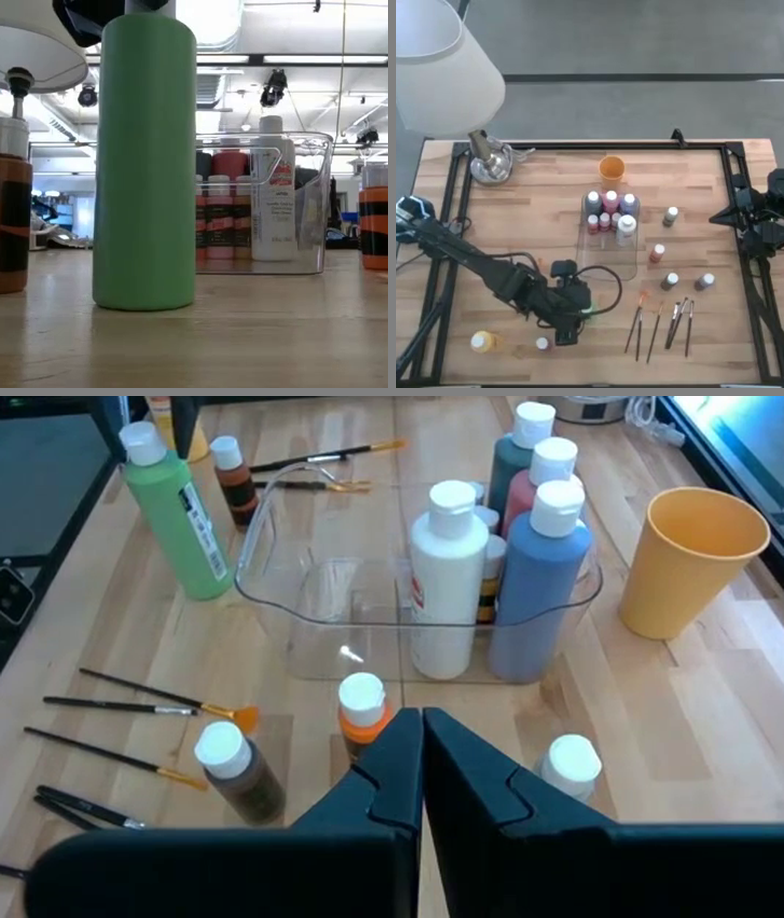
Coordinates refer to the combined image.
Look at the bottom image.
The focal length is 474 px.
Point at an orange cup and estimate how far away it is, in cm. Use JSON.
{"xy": [692, 557], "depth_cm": 32.5}
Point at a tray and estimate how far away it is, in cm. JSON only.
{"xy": [285, 612], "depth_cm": 33.9}
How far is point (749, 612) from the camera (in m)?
0.423
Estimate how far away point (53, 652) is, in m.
0.437
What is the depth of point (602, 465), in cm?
56.6
